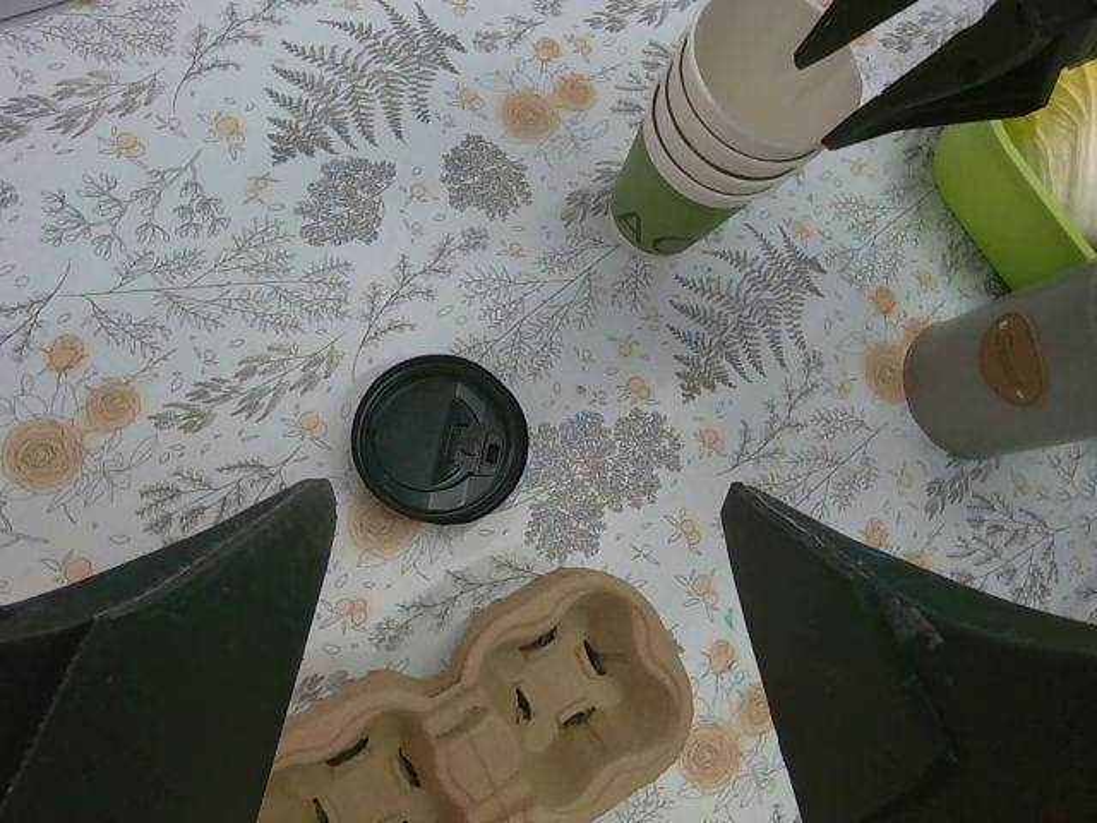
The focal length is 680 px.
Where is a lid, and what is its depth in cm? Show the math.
Pixel: (439, 436)
Edges: (363, 401), (520, 479)
Span in pixels = sqrt((520 - 363)^2 + (479 - 401)^2) = 175 px
True span ≈ 9.7 cm
Distance = focal length * true span / span in pixels = 680 * 9.7 / 175 = 37.7 cm
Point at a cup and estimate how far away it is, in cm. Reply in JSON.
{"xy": [772, 110], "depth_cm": 34.2}
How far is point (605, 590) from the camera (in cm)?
33.1
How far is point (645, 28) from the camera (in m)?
0.499
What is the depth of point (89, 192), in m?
0.388
